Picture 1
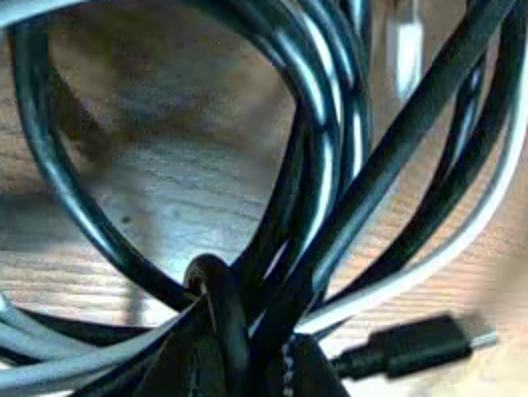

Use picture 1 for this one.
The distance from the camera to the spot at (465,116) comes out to 5.2 inches.
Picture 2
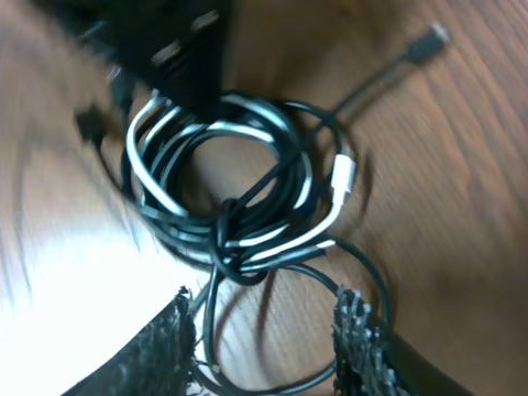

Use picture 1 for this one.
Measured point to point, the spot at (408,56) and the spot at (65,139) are 3.6 inches apart.
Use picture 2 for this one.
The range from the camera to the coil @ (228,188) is 8.6 inches.
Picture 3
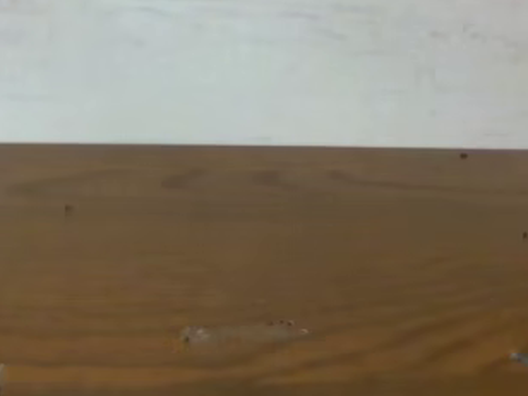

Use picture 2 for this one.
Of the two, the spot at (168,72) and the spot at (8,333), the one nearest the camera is the spot at (168,72).
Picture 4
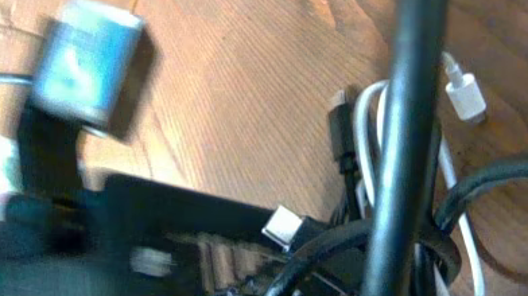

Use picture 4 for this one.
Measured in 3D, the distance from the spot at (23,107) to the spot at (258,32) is 9.1 inches.
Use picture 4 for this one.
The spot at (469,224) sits 6.7 inches from the camera.
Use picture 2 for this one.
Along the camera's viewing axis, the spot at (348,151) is 8.4 inches out.
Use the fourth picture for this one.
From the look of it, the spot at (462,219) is 6.7 inches from the camera.
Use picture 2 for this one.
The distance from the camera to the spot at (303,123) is 8.7 inches.
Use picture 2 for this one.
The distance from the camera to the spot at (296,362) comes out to 7.7 inches.
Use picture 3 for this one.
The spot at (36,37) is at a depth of 21.4 inches.
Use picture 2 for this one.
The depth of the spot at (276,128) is 8.1 inches.
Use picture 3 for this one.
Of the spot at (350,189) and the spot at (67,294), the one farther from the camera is the spot at (350,189).
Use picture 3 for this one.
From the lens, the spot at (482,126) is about 25.4 inches away.
